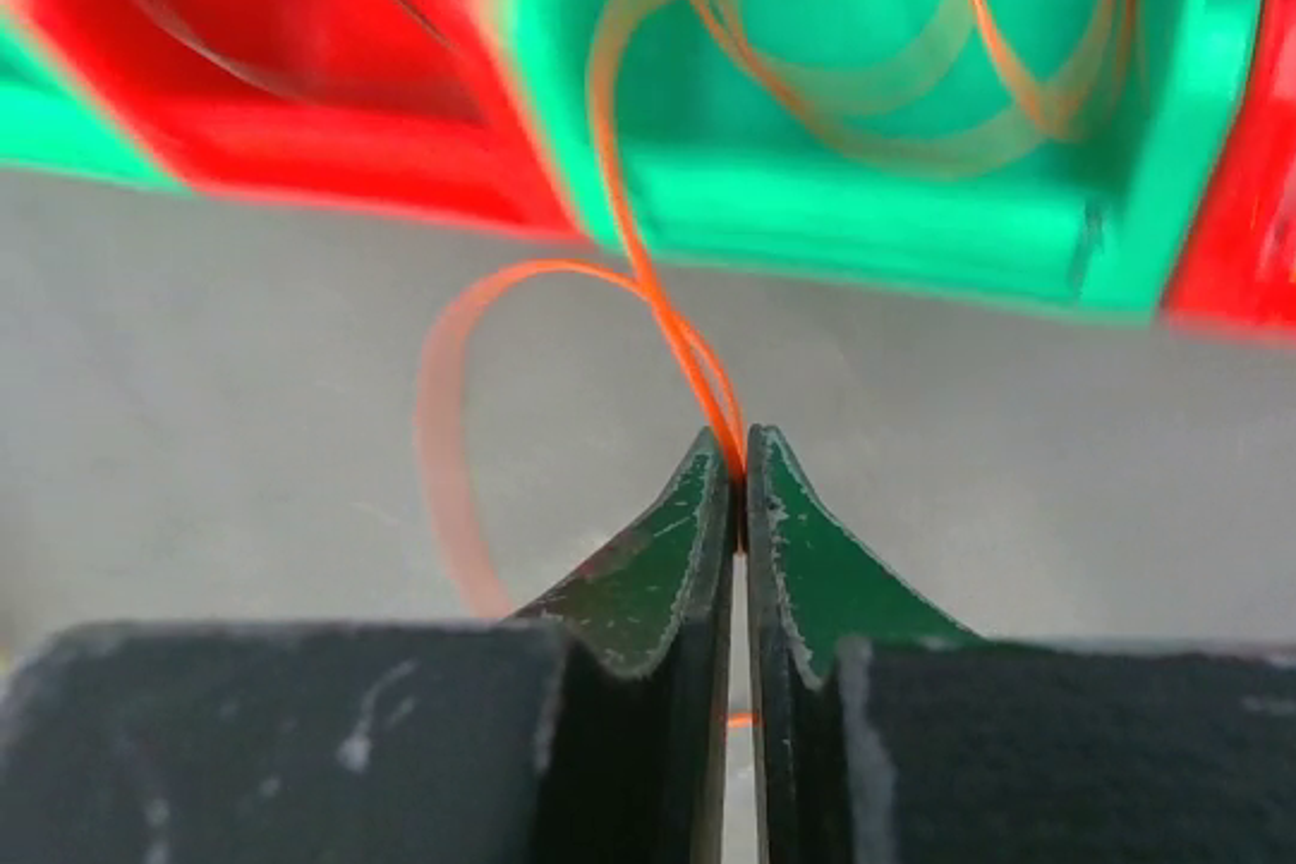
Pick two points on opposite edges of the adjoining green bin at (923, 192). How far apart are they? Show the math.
True span ≈ 12.0 cm
Edge pixels: (504, 9), (1256, 27)
Span in pixels = √((1256 - 504)² + (27 - 9)²) = 752 px
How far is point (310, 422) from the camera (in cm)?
28.6
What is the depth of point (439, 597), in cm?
27.8
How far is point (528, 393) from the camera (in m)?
0.26
